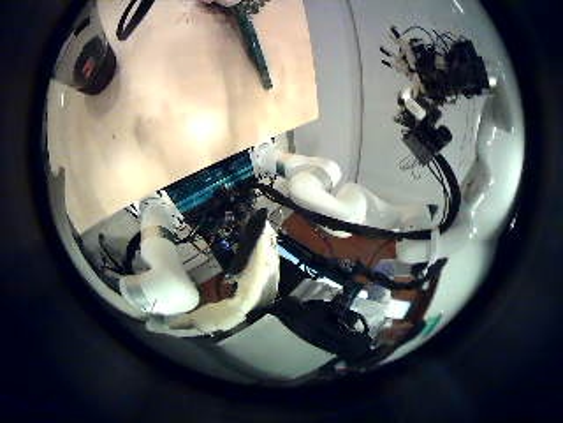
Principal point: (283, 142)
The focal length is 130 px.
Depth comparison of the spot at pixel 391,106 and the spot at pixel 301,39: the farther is the spot at pixel 391,106.
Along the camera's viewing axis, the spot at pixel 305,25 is 0.557 meters out.
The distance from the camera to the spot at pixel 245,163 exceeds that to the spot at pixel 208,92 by 0.179 meters.
